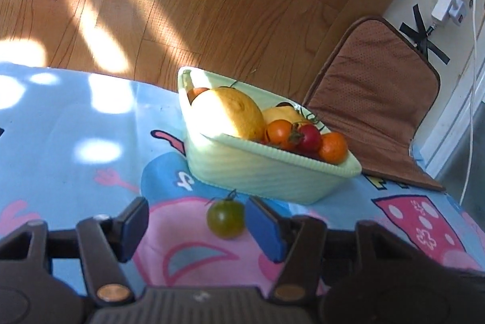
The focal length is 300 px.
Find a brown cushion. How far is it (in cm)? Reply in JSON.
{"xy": [375, 89], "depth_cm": 48.9}
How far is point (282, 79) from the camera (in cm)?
46.9
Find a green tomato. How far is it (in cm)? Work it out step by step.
Location: (224, 218)
Edge pixels: (224, 199), (226, 239)
Size in pixels = sqrt((226 - 224)**2 + (239 - 199)**2) = 40 px
Actual size ~ 2.7 cm
Depth = focal length * actual size / size in pixels = 300 * 2.7 / 40 = 20.2 cm
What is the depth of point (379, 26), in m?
0.422
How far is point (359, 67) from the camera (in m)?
0.457
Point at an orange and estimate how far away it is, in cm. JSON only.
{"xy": [333, 150], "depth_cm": 25.9}
